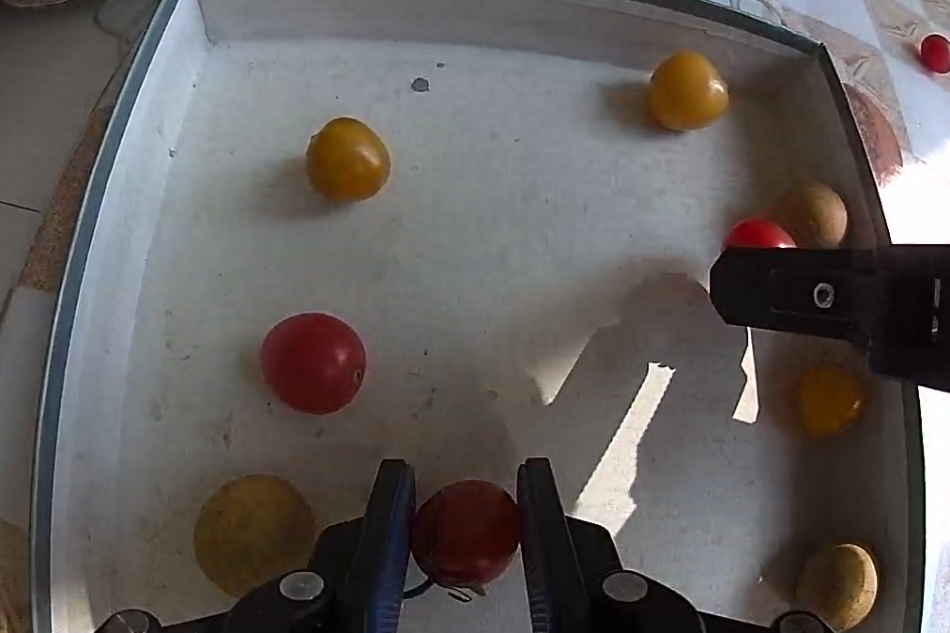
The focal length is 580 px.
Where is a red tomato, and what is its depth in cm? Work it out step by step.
Position in the image: (313, 361)
Edge pixels: (276, 325), (351, 399)
Span in the image = √((351 - 276)² + (399 - 325)²) = 105 px
Real span ≈ 2.3 cm
Distance from the camera = focal length · real span / span in the image = 580 · 2.3 / 105 = 12.7 cm
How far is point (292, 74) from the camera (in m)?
0.16
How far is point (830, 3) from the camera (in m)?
0.22
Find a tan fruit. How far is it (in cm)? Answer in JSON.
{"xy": [839, 578], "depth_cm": 11.7}
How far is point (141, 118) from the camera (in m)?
0.13
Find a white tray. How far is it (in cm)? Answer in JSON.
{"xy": [521, 285], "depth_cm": 15.0}
